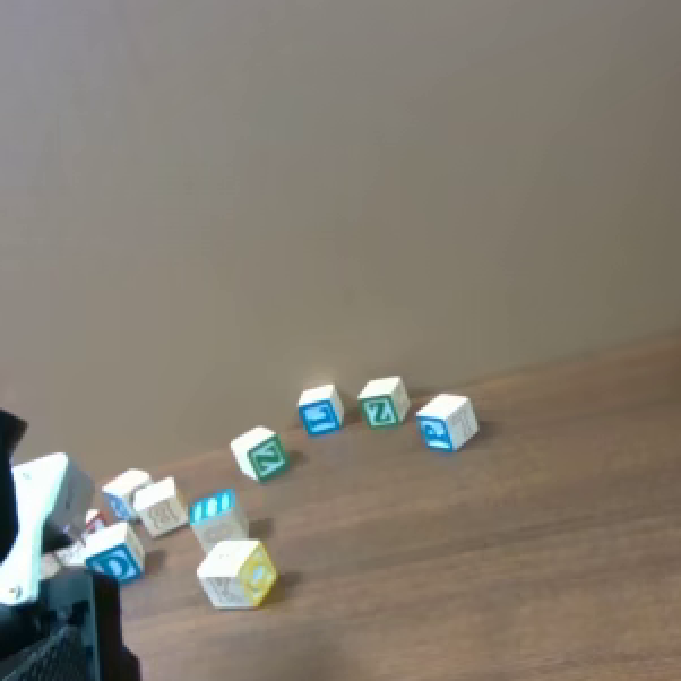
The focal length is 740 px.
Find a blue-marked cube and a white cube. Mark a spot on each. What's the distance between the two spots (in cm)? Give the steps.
Blue-marked cube: at (218, 519), depth ≈ 49.3 cm
White cube: at (159, 507), depth ≈ 54.5 cm
Gap in the image plane ≈ 6.0 cm
Depth gap = 54.5 - 49.3 = 5.2 cm
Straight-line distance = sqrt(gap in the image plane^2 + depth gap^2) = sqrt(6.0^2 + 5.2^2) = 7.9 cm
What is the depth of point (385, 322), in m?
0.621
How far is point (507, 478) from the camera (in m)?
0.485
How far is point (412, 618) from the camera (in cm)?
38.8
